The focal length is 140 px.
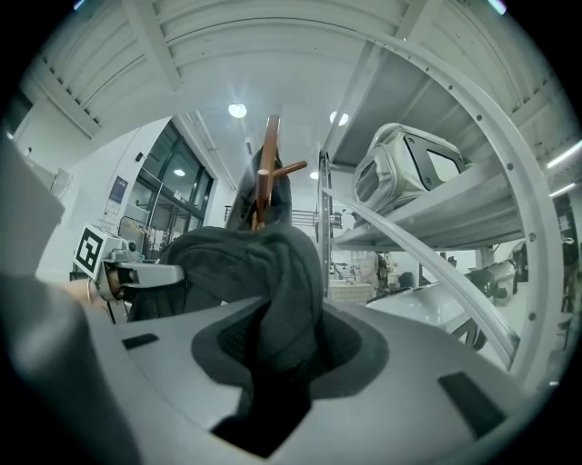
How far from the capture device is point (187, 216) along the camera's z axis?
415.1cm

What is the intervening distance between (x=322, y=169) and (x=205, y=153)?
5.183m

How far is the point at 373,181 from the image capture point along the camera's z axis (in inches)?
10.38

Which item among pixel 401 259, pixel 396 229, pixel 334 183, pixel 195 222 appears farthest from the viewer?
pixel 195 222

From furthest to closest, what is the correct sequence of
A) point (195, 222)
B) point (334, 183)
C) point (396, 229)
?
point (195, 222) > point (334, 183) > point (396, 229)

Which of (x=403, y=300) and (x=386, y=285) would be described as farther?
(x=386, y=285)

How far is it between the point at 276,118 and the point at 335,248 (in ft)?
1.676

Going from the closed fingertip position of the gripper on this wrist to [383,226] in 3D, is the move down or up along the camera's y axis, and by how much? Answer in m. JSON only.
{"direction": "up", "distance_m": 0.060}

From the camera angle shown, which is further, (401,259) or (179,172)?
(179,172)

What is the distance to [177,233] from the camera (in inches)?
145.25

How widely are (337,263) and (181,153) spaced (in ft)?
22.500

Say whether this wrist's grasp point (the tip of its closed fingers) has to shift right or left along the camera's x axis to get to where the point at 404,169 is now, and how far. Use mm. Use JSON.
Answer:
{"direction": "right", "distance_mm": 212}

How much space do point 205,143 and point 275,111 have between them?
2565mm

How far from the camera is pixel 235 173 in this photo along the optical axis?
17.807 ft

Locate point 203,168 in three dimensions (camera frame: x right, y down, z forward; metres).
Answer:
(-3.418, -2.451, 4.630)

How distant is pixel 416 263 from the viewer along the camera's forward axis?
2.409 m

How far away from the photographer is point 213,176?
5.155 m

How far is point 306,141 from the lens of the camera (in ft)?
13.586

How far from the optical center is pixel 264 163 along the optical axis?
270mm

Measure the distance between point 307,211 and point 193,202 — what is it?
4529mm

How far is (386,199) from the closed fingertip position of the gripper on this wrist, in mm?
259

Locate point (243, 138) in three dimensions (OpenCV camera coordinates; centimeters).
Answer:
(-150.4, -298.2, 383.3)

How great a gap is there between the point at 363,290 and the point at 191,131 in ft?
18.740

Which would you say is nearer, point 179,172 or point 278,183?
point 278,183

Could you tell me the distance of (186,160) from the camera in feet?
12.206

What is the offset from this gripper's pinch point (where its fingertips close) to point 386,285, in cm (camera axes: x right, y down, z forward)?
(156.0, 83.4, 172.8)

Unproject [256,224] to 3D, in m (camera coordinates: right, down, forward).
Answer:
(-0.059, -0.010, 0.243)
